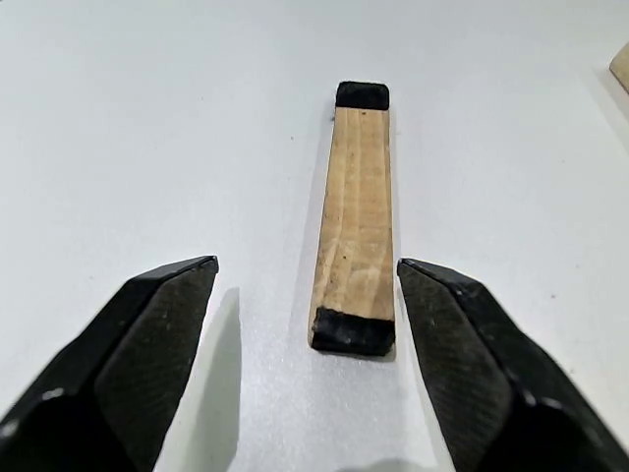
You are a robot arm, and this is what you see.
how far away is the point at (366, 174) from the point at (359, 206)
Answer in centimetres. 1.7
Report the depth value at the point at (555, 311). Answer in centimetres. 10.2
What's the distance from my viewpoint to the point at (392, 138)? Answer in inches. 5.8
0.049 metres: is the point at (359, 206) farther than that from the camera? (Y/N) Y.
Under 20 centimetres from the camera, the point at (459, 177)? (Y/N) Y.
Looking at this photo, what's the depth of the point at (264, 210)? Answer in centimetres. 12.5
